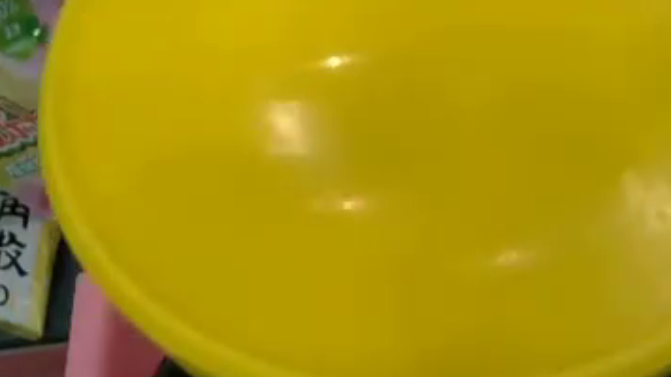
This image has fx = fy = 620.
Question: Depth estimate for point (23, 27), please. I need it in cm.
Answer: about 28.8 centimetres

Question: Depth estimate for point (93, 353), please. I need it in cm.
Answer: about 16.2 centimetres

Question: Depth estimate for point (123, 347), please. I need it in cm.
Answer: about 16.7 centimetres

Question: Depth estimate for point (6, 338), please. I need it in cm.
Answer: about 45.4 centimetres

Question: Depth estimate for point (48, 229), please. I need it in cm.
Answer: about 46.2 centimetres

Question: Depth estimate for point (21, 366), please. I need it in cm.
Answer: about 46.5 centimetres

